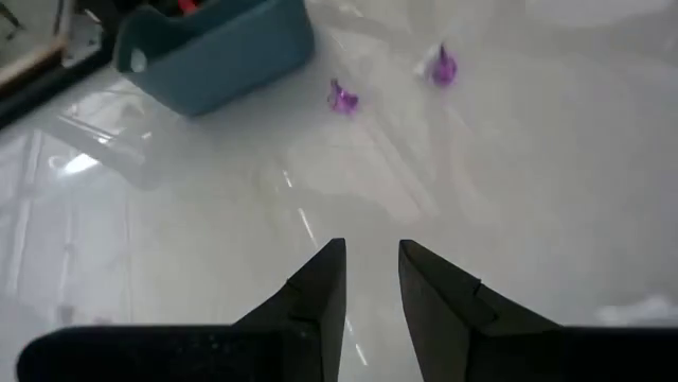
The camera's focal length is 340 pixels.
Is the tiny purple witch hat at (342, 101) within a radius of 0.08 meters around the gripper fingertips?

no

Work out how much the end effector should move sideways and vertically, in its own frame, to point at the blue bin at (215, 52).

left by 0.101 meters and up by 0.067 meters

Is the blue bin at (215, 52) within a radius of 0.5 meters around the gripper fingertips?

yes

